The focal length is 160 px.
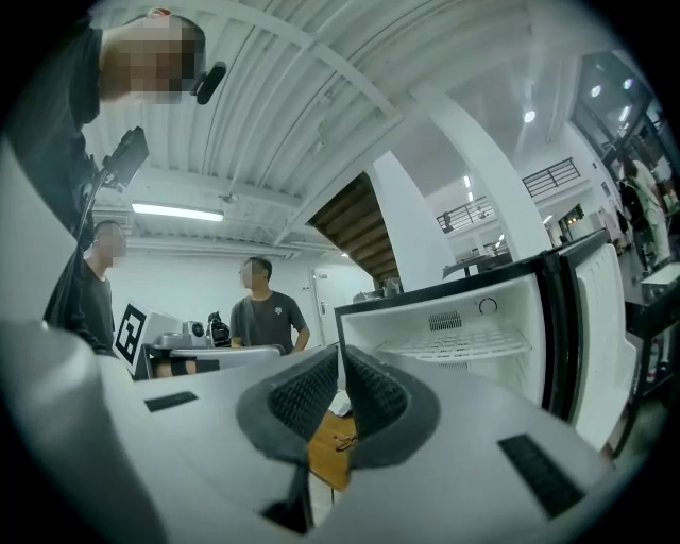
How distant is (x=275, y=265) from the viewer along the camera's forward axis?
349.4 centimetres

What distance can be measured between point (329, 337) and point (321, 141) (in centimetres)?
393.4

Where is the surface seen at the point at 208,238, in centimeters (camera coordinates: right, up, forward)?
(-250.9, 60.2, 254.5)

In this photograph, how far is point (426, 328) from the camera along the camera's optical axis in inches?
16.79

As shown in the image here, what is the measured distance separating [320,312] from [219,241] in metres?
2.731

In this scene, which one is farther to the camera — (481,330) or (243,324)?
(243,324)

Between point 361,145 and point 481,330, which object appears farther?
point 361,145

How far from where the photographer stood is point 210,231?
95.55 inches

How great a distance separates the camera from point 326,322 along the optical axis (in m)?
3.925

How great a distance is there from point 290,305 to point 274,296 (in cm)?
14.2

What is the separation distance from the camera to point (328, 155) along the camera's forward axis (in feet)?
5.457

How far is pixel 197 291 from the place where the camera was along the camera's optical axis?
245.1 cm

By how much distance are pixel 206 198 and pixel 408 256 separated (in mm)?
2632

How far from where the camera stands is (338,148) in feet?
5.186

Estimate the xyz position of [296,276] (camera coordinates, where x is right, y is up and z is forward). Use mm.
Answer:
(-1023, -166, 3765)

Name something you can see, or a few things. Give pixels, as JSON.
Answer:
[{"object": "white wire shelf", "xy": [468, 342]}]

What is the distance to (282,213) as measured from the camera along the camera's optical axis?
2.499 m

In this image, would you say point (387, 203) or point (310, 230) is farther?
point (310, 230)
